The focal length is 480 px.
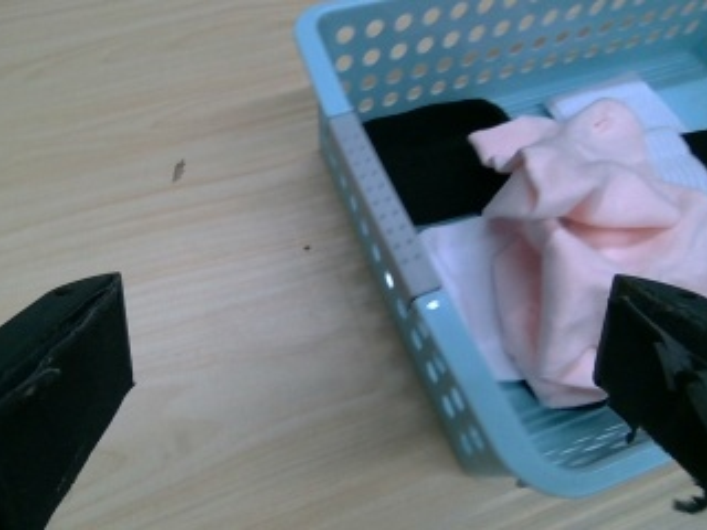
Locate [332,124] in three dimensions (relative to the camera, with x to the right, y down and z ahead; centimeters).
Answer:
(-0.8, -5.3, 18.1)

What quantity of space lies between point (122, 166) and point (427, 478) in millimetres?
228

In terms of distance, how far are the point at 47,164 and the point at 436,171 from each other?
0.729 ft

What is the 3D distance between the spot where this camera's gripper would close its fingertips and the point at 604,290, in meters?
0.121

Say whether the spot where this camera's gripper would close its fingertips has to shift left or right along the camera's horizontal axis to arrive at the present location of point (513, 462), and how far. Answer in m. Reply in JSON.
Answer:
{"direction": "right", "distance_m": 0.041}

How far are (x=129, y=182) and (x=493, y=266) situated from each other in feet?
0.660

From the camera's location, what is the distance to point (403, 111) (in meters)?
0.285

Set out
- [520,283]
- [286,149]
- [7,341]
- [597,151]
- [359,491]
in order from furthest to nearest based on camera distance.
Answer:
1. [286,149]
2. [597,151]
3. [520,283]
4. [359,491]
5. [7,341]

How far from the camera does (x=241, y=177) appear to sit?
0.269 meters

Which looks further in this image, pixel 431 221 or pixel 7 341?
pixel 431 221

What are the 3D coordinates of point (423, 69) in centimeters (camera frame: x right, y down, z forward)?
(3.8, -10.7, 26.4)

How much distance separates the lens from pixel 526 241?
0.223m

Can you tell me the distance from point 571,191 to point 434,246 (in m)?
0.070

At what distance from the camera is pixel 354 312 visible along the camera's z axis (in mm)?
237

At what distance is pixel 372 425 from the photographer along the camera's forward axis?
213 millimetres

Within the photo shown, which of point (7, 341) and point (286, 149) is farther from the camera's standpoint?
point (286, 149)

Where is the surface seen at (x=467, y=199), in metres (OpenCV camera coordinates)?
(0.061, -0.035, 0.264)

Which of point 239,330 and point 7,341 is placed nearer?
point 7,341

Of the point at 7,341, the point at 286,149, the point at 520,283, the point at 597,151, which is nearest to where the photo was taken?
the point at 7,341

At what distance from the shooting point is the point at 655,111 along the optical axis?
0.304 m

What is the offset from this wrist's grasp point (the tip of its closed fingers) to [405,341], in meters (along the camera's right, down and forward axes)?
(0.023, 0.028, 0.115)

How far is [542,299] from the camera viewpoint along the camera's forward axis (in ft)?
0.648

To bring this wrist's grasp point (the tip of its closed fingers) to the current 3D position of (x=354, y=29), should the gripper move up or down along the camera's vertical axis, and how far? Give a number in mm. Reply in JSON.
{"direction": "up", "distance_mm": 119}

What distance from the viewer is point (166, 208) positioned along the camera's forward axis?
25.5 cm

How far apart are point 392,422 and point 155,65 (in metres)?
0.266

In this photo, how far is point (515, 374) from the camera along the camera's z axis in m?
0.216

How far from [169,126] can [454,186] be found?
0.172 m
